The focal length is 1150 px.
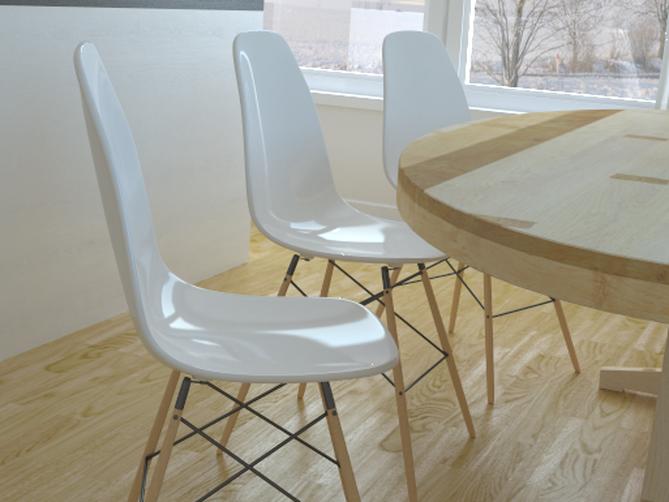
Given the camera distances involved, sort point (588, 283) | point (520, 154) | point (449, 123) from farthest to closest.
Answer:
point (449, 123) > point (520, 154) > point (588, 283)

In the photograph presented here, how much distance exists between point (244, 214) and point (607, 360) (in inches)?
55.5

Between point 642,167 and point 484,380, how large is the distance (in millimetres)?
1214

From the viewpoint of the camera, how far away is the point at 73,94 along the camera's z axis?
10.1 feet

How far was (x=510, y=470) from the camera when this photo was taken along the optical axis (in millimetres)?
2566

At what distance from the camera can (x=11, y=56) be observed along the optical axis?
9.27 ft

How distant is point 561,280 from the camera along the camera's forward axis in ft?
4.45

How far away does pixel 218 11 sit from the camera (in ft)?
12.2

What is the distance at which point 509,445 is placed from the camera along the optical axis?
8.87 ft

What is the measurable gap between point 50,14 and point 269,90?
73 centimetres

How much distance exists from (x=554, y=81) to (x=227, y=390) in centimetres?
244

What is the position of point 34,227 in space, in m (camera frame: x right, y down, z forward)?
(-0.79, -0.06, 3.03)

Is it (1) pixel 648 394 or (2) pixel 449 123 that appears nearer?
(1) pixel 648 394

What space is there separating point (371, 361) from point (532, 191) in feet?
1.12

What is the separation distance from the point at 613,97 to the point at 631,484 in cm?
248

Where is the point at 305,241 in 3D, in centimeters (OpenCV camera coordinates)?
(-6, -2, 251)

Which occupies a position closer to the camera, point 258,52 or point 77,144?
point 258,52

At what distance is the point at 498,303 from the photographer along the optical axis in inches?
154

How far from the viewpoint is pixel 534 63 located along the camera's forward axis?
4798mm

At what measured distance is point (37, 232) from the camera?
305 cm

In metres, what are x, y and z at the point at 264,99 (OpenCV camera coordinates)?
(-0.16, -0.34, 2.55)

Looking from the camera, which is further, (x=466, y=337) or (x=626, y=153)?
(x=466, y=337)

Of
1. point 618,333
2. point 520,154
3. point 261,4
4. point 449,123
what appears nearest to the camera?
point 520,154
